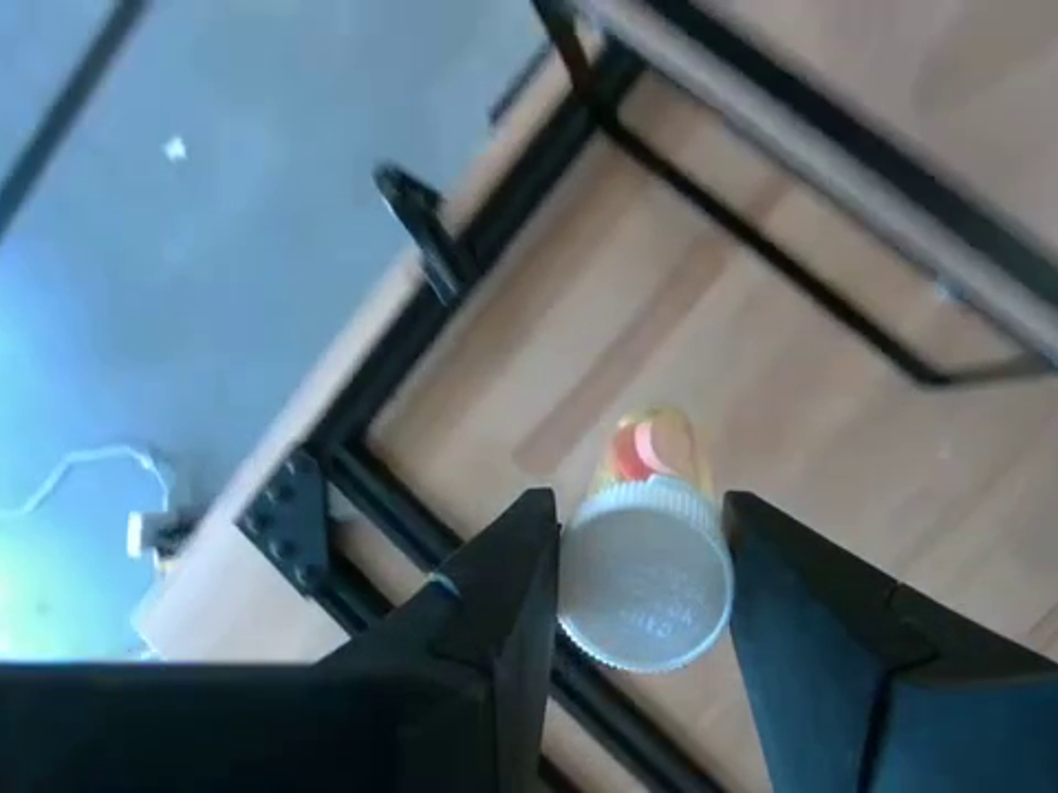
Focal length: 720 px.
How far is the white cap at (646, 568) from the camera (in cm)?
9.5
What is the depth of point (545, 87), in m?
0.365
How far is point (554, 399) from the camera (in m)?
0.374
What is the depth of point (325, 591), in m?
0.387
